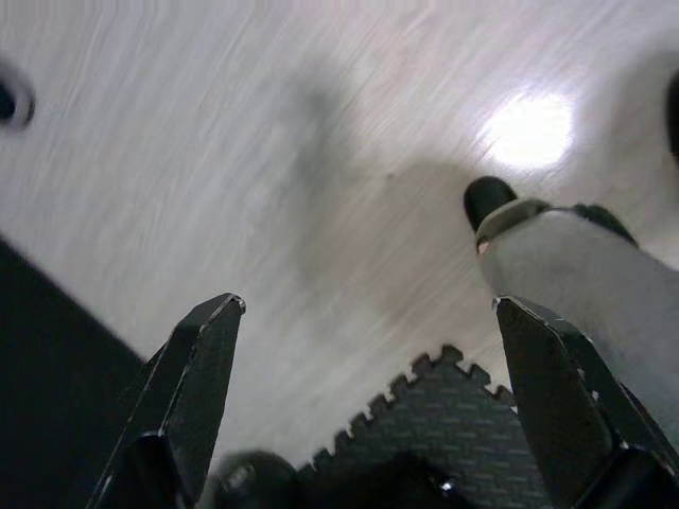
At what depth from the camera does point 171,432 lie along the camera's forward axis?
0.223ft

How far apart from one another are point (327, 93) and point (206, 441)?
55.8 cm

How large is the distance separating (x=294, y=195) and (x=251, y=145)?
0.096 metres

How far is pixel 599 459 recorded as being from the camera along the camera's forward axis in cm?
6.8

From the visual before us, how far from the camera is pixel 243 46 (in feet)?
1.951

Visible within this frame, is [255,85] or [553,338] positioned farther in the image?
[255,85]

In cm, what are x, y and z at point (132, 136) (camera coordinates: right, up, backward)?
(-34.2, 19.1, -70.1)

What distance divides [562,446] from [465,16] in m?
0.551

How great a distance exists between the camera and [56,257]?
0.829 metres

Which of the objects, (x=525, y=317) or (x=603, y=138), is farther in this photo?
(x=603, y=138)

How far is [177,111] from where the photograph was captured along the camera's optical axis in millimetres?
657

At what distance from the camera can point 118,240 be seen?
78.0 cm

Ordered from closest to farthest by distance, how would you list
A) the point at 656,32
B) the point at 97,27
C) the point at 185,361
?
1. the point at 185,361
2. the point at 656,32
3. the point at 97,27

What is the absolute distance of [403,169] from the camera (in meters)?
0.589

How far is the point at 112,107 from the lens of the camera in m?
0.695

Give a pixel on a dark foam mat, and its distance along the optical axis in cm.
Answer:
(424,414), 72.9 cm

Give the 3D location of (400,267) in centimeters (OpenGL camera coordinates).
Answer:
(8.6, -2.2, -62.9)

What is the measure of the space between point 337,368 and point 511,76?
1.620ft
